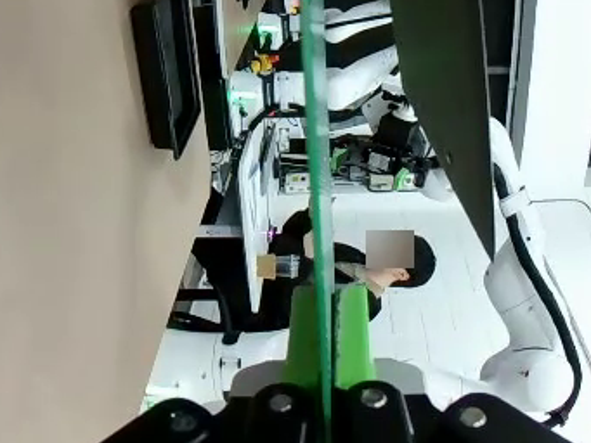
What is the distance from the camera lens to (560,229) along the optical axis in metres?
4.676

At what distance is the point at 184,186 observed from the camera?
83.4 centimetres

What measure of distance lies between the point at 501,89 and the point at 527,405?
14.580 ft

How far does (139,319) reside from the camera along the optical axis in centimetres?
63.5

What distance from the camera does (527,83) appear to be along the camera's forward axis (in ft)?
15.107

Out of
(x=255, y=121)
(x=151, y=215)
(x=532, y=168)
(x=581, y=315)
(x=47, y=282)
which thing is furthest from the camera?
(x=532, y=168)

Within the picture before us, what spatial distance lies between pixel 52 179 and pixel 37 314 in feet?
0.324

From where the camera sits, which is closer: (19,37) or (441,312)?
(19,37)

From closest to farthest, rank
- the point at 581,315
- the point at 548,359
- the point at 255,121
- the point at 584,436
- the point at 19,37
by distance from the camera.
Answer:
the point at 19,37 → the point at 548,359 → the point at 255,121 → the point at 584,436 → the point at 581,315

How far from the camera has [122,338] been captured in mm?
579

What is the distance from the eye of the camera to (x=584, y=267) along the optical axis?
4238 mm

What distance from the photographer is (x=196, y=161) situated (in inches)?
35.16

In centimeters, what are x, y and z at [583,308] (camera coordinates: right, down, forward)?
(190.8, 62.2, 388.5)

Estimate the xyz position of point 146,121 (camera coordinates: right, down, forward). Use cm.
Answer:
(-16.2, -10.5, 66.0)

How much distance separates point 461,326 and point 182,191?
3.465m

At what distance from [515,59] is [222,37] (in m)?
3.683

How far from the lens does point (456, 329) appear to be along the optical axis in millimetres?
3963

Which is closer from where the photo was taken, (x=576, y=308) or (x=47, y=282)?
(x=47, y=282)

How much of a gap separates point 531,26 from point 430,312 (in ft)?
7.456

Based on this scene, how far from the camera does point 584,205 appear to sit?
16.004 feet

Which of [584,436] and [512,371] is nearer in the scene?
[512,371]

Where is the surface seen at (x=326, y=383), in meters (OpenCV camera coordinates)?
(0.006, 0.031, 0.116)

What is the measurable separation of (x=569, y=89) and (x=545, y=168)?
2.398ft
